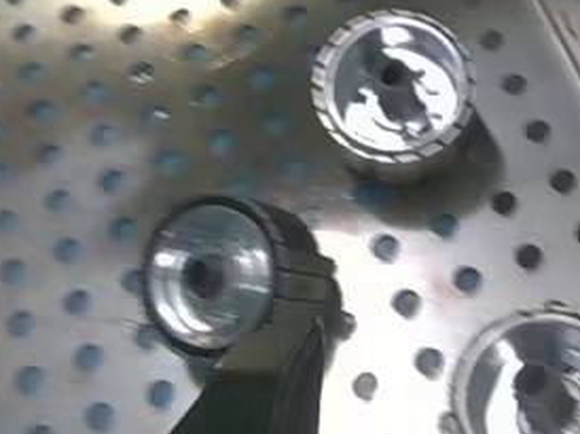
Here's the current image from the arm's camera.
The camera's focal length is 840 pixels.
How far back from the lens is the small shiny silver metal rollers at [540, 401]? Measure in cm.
16.5
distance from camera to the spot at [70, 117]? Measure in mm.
237
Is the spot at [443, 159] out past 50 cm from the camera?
nope
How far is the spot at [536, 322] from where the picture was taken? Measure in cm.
16.8
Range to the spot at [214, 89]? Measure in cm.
23.0
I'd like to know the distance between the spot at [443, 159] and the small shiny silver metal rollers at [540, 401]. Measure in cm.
6.1
